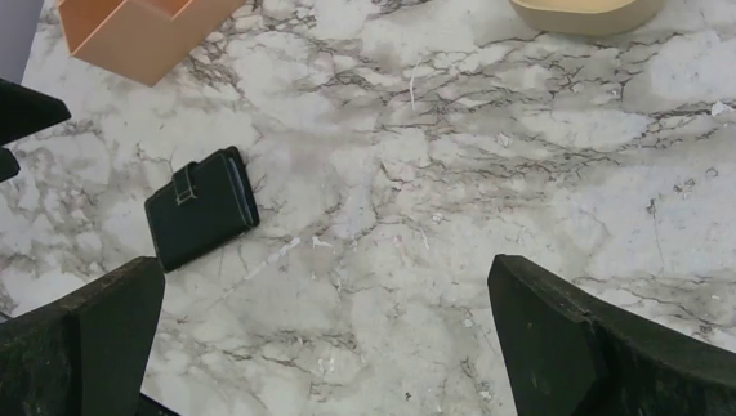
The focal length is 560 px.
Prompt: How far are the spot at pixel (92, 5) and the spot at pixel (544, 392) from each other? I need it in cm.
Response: roughly 53.0 centimeters

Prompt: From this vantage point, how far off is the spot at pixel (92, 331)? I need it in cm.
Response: Roughly 10.5 centimeters.

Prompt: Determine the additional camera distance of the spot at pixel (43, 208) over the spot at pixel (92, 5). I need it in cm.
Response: By about 11.3 centimeters.

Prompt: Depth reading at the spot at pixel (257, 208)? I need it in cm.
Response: Somewhere near 46.5 centimeters.

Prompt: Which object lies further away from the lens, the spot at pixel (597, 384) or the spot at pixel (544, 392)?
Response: The spot at pixel (544, 392) is more distant.

